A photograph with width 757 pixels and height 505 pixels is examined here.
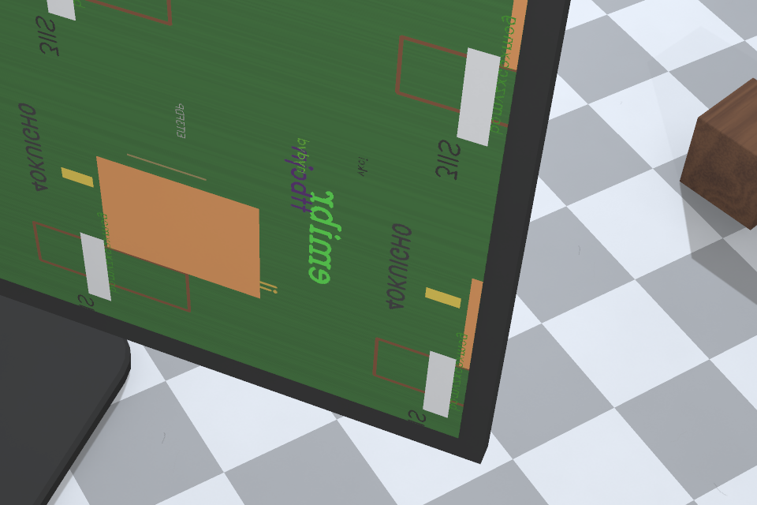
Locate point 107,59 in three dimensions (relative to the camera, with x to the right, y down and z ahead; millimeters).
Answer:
(-79, -56, 437)

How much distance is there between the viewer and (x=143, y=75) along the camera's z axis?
436mm

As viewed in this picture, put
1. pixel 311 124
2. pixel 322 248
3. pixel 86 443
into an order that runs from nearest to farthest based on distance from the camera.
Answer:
1. pixel 311 124
2. pixel 322 248
3. pixel 86 443

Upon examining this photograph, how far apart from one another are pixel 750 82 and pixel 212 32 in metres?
0.435

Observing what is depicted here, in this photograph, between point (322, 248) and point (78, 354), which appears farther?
point (78, 354)

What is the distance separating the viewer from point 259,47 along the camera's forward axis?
410 mm

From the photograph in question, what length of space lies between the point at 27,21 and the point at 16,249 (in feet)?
0.363

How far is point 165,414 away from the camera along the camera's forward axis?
0.673 metres

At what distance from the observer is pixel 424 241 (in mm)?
440

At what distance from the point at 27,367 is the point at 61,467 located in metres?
0.057

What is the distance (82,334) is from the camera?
689 mm

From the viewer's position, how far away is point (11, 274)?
53.5 cm

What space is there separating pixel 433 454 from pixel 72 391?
0.537 feet

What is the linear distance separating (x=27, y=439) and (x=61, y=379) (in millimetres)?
34

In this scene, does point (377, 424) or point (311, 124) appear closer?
point (311, 124)

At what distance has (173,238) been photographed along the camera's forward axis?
1.590ft

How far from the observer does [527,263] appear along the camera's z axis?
29.38 inches

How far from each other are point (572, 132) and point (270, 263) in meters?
0.371

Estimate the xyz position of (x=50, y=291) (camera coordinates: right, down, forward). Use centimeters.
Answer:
(-11.7, 1.4, 53.3)

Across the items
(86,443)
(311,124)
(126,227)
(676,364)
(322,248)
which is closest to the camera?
(311,124)

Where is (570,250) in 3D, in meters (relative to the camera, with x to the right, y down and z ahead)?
(0.097, -0.001, 0.753)

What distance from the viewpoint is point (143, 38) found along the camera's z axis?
425mm
